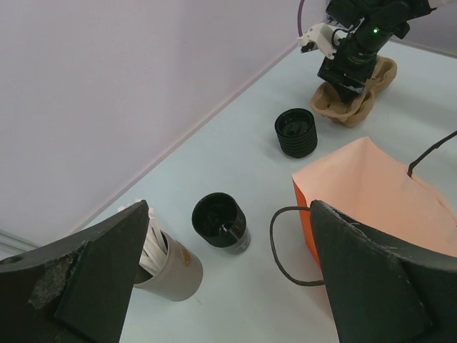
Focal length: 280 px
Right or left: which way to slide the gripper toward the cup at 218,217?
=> Left
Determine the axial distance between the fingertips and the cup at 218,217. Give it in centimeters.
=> About 21.1 cm
